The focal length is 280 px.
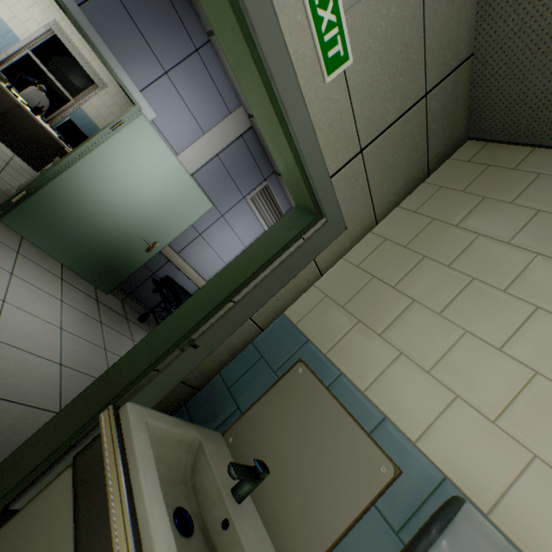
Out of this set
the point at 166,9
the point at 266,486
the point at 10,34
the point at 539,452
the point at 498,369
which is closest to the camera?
the point at 539,452

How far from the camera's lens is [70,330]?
8.94 ft

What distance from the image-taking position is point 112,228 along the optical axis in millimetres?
3686

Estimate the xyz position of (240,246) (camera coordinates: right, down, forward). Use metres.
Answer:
(-0.67, -0.55, 5.14)

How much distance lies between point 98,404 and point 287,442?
0.90m

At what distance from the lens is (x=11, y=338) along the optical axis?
2.07 metres

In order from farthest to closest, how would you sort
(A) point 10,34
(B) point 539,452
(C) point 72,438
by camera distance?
(A) point 10,34 → (C) point 72,438 → (B) point 539,452

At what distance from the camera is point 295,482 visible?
1099 mm

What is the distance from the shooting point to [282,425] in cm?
125

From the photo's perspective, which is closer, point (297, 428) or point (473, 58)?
point (297, 428)

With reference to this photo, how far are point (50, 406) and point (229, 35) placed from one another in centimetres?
243

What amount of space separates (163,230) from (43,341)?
212 centimetres

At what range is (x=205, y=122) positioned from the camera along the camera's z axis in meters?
3.86

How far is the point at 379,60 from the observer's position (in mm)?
1204

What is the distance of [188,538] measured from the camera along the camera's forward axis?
2.83 feet

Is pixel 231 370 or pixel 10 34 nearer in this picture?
pixel 231 370

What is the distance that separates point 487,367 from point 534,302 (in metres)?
0.35

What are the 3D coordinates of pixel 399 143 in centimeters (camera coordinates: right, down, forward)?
(68, -73, 152)

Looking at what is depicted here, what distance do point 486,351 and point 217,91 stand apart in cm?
420

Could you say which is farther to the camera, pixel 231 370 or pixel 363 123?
pixel 231 370

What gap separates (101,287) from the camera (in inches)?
154

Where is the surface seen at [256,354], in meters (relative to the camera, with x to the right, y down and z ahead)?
(-0.11, 0.44, 1.55)

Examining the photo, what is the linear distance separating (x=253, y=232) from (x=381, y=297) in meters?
3.96
